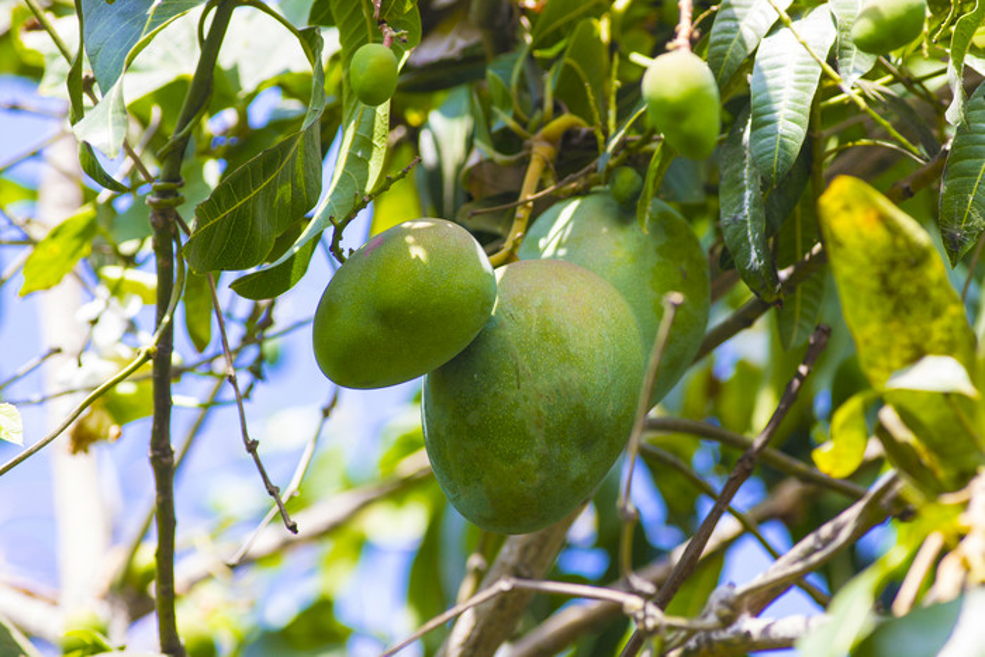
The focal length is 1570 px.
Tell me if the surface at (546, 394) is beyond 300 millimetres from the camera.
Yes.
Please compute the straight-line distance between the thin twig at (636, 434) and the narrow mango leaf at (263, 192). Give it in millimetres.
Around 251 millimetres.
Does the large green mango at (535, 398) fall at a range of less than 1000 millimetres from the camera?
Yes.
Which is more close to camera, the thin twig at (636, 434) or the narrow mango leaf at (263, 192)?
The thin twig.
